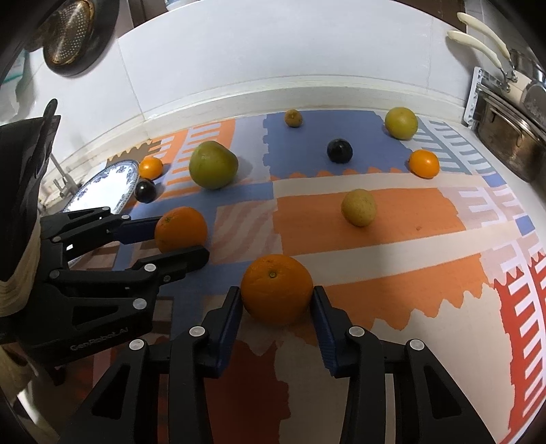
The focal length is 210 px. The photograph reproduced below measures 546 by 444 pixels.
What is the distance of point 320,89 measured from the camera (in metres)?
0.297

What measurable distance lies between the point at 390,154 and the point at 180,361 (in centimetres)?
27.5

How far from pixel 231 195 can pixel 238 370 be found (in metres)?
0.152

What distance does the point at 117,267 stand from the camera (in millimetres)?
160

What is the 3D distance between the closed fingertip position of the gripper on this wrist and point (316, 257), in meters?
0.039

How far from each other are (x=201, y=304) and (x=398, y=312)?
0.435 ft

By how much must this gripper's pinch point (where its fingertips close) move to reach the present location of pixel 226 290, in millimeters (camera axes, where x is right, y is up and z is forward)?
(-35, -1, 9)

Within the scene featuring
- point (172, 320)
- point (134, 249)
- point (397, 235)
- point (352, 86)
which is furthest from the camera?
point (352, 86)

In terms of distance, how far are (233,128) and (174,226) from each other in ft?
0.752

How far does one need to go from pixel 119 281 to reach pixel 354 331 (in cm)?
11.1

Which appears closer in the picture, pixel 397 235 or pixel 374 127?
pixel 397 235

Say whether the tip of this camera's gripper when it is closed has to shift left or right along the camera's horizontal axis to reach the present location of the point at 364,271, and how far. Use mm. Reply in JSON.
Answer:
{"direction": "right", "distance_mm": 60}

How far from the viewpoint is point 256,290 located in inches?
3.97

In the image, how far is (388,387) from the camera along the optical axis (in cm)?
8.6

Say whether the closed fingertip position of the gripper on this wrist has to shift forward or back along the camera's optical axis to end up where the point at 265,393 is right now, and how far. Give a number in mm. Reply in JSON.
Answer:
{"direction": "back", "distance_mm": 34}

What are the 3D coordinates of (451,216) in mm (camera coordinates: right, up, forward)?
(172, 19, 153)

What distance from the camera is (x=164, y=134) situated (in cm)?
33.8

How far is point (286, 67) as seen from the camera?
0.901ft

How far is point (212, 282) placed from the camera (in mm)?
143

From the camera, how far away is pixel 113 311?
0.069m

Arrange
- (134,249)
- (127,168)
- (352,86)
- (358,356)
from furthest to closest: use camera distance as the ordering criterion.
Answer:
(352,86) → (127,168) → (134,249) → (358,356)

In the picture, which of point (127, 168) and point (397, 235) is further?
point (127, 168)

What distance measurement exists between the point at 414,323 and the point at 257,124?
315 millimetres

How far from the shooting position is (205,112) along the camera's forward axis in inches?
12.54

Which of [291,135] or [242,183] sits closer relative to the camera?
[242,183]

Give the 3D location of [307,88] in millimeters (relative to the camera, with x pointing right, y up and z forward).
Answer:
(53, 252, 296)

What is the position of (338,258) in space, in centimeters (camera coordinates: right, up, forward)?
(4.4, -1.6, 14.4)
